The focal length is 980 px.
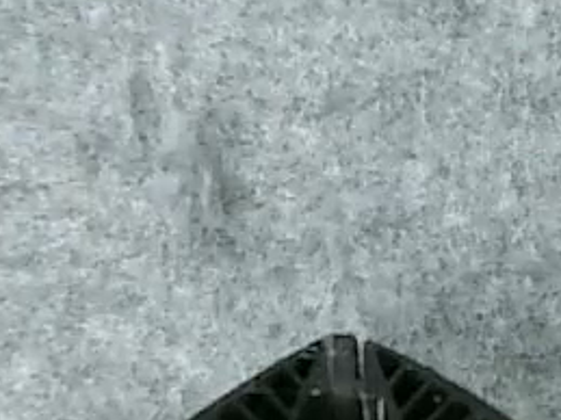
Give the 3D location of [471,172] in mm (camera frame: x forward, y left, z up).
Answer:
(149, -29, 6)

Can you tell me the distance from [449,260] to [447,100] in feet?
0.083

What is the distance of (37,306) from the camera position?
156mm

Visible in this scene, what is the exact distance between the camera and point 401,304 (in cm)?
14.7

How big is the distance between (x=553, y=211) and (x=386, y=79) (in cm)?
3.3

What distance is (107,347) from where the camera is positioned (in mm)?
153

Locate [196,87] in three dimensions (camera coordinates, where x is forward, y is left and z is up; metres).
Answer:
(0.159, 0.013, 0.019)

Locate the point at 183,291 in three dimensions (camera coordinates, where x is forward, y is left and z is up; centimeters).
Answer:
(15.3, 1.5, -1.2)

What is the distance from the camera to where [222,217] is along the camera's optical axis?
0.505ft

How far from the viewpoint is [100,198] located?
0.517ft

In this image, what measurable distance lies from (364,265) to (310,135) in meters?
0.022

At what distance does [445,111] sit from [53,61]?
63mm

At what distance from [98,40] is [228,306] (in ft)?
0.159

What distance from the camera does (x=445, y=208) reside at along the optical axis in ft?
0.488

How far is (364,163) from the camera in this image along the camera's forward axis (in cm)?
15.2

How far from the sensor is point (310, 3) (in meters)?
0.158

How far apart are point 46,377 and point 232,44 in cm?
5.9

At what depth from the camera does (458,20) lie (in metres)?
0.154
